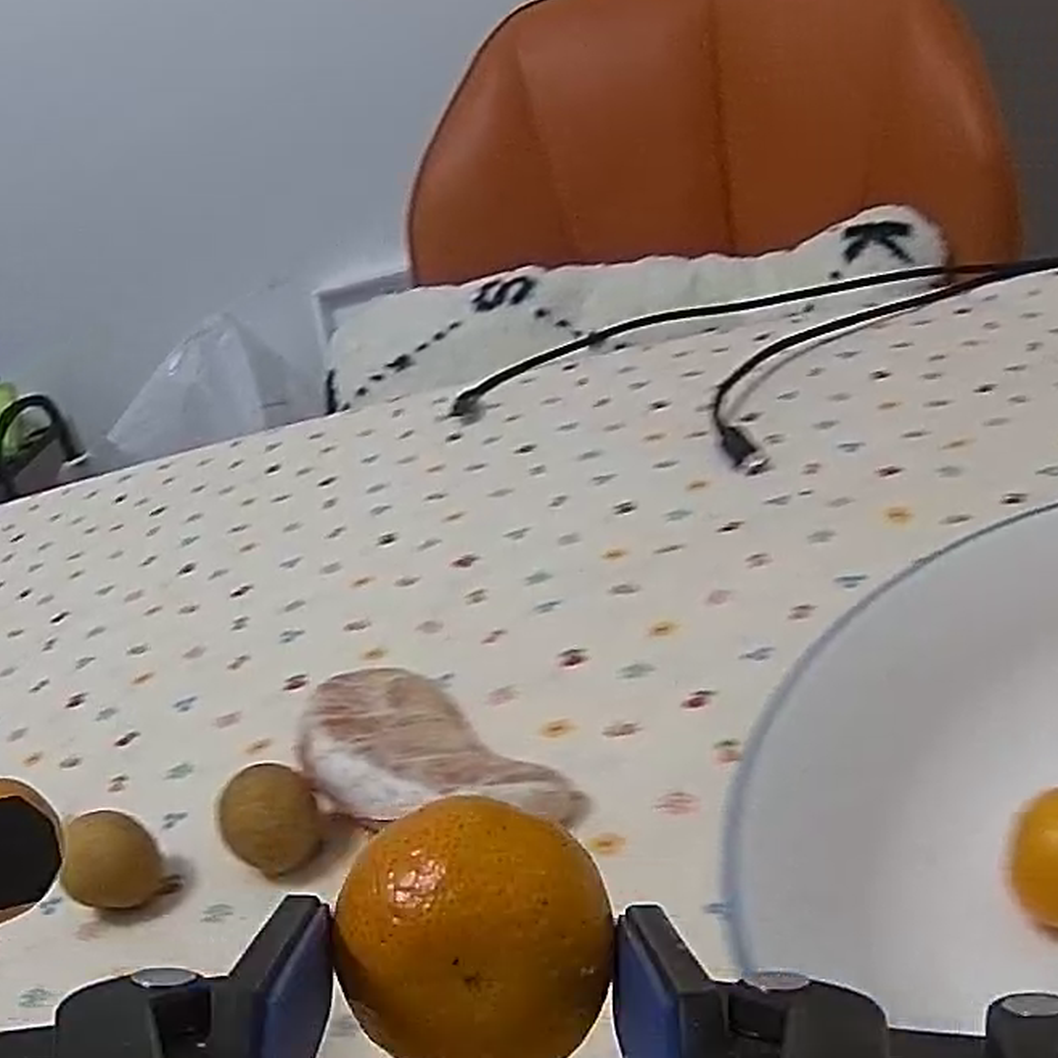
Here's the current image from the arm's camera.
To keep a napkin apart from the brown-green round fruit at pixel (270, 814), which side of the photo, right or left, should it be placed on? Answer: right
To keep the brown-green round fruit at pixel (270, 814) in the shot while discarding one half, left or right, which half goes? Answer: right
